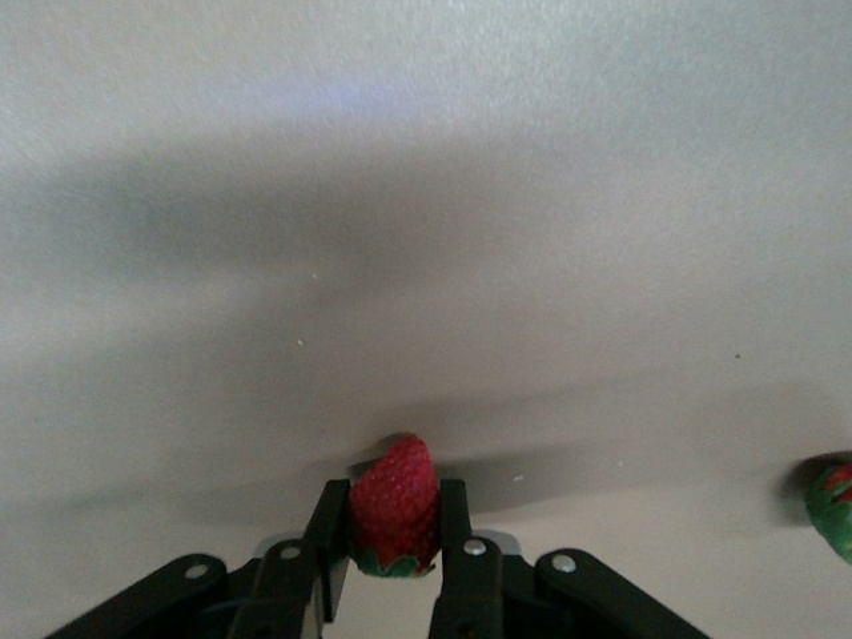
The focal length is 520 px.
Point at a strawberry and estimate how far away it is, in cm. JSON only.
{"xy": [394, 499], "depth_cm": 14.0}
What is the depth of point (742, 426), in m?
0.157
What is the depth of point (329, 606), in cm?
12.5
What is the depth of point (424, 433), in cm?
15.5
